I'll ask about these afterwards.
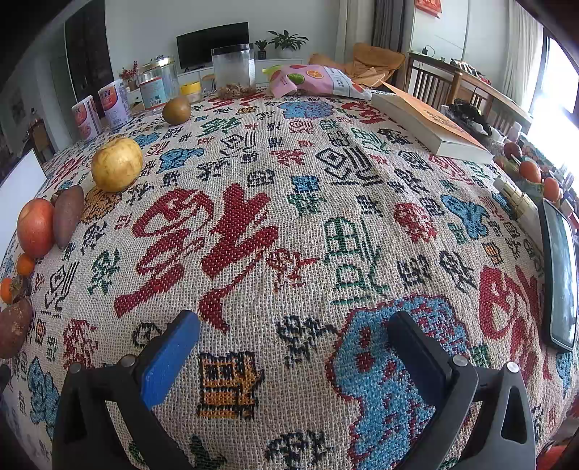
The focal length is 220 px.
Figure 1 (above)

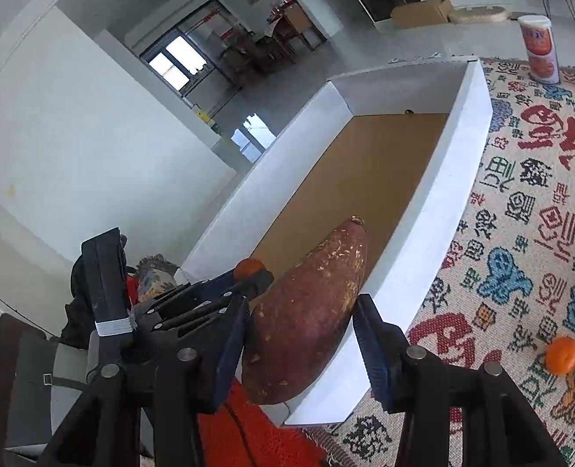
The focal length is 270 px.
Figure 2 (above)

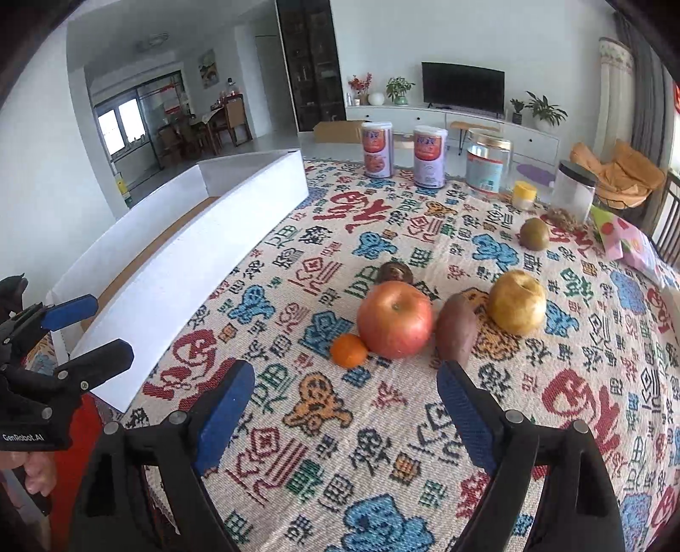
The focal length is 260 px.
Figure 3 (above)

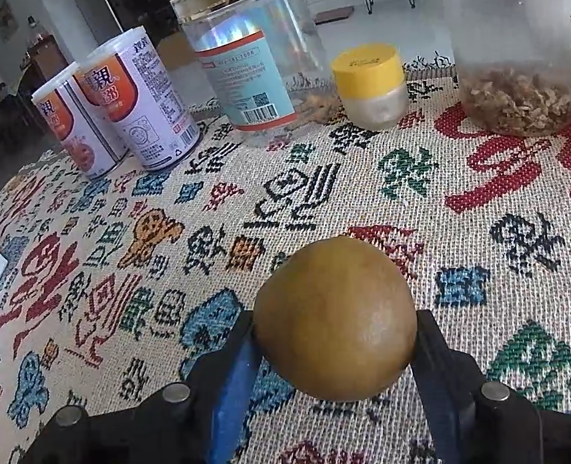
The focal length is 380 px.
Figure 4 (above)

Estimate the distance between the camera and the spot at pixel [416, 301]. 0.146 metres.
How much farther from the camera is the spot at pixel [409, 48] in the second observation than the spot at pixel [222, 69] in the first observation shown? 1.430 metres.
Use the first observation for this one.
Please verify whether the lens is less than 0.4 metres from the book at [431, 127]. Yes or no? Yes.
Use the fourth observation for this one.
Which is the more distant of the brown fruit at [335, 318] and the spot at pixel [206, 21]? The spot at pixel [206, 21].
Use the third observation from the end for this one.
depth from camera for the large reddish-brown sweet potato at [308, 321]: 0.102 metres.
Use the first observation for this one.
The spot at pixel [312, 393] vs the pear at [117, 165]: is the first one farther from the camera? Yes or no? No.
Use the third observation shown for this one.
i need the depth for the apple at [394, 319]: 0.198 metres.
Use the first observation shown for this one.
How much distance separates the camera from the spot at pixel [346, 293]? 0.117 metres.
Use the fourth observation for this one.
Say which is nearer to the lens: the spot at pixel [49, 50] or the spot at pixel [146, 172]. The spot at pixel [146, 172].
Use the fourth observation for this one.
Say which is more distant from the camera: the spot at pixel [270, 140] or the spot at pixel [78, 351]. The spot at pixel [270, 140].
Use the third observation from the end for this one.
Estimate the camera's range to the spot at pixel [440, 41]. 1.501 metres.
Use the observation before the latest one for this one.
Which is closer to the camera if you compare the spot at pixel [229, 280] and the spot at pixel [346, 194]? The spot at pixel [229, 280].
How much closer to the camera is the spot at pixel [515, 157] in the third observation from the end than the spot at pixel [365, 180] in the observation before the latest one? 0.266 metres.
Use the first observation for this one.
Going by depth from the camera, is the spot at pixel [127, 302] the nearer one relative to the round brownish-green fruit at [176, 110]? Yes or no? Yes.
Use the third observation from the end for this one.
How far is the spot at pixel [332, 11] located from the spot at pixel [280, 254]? 4.246 metres.
